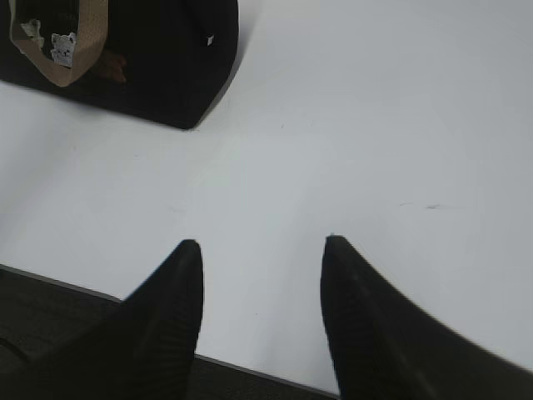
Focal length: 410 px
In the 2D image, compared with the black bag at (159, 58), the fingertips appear lower.
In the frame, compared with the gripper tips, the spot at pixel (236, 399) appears lower.
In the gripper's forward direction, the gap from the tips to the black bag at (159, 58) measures 29.6 cm.
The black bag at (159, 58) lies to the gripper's left.
